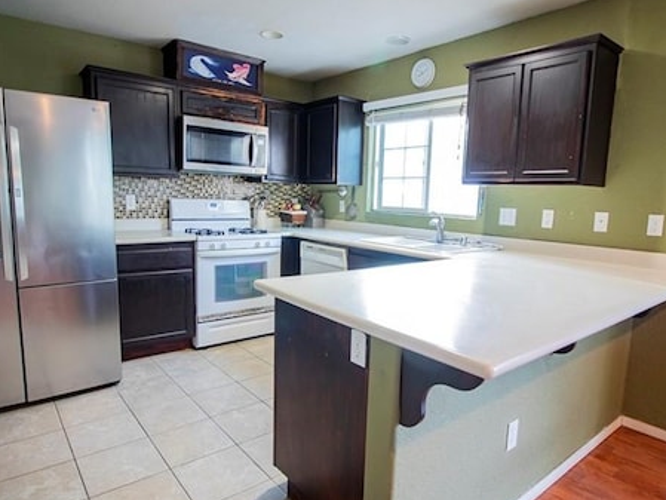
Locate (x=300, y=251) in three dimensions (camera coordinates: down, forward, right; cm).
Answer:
(2, 396, -28)

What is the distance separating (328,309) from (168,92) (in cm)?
286

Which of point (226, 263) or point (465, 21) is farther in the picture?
point (226, 263)

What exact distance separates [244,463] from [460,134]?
8.57 feet

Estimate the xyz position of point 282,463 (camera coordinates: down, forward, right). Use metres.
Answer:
(0.88, 1.87, -0.21)

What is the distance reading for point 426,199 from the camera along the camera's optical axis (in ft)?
12.1

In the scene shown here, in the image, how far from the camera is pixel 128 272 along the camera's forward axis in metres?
3.20

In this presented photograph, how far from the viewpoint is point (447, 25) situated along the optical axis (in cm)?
307

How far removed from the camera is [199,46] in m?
3.67

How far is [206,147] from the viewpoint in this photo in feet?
12.3

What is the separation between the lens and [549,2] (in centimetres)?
266

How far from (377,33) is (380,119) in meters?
0.82

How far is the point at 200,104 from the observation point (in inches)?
146

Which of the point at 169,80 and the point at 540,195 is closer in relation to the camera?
the point at 540,195

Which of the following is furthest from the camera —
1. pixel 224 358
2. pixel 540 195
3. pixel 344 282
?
pixel 224 358

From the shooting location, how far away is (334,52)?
148 inches

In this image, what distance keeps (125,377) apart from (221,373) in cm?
63

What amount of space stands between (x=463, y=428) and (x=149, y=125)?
3101mm

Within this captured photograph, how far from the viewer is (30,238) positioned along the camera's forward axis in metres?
2.56

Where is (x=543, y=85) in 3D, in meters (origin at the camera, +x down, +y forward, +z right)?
(-0.88, 2.50, 1.14)

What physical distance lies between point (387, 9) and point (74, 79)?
7.59 ft

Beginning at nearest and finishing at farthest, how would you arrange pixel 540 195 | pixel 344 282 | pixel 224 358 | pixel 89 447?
pixel 344 282, pixel 89 447, pixel 540 195, pixel 224 358

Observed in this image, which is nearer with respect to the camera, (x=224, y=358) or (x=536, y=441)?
(x=536, y=441)
